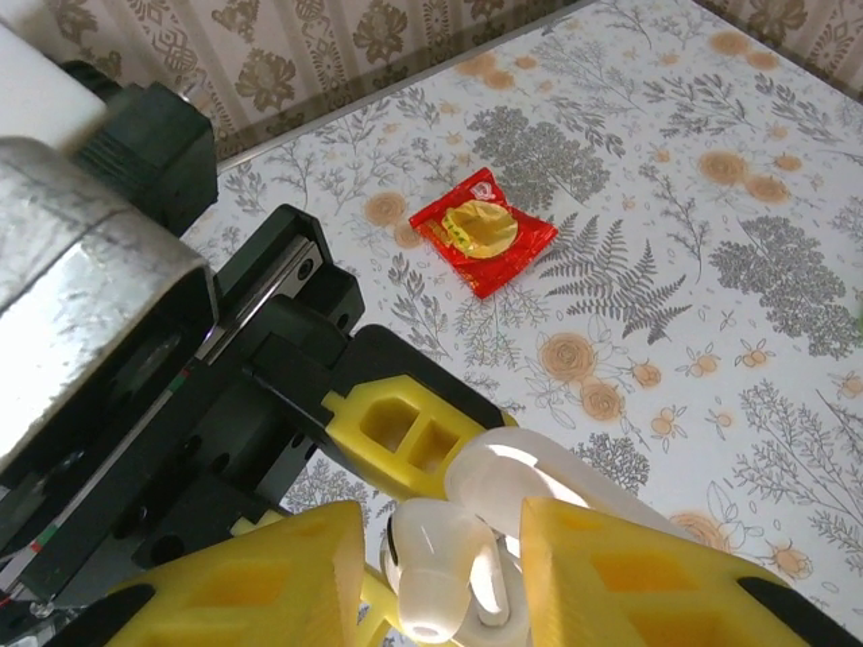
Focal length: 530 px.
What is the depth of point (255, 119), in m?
0.604
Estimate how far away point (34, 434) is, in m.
0.046
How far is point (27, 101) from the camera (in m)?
0.061
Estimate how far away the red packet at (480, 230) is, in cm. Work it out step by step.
Actual size ≈ 7.2 cm
Edges: (448, 261), (507, 205)
Size in the image = sqrt((507 - 448)^2 + (261 - 205)^2) = 81 px
Depth = focal length * actual size / size in the image = 530 * 7.2 / 81 = 47.1 cm
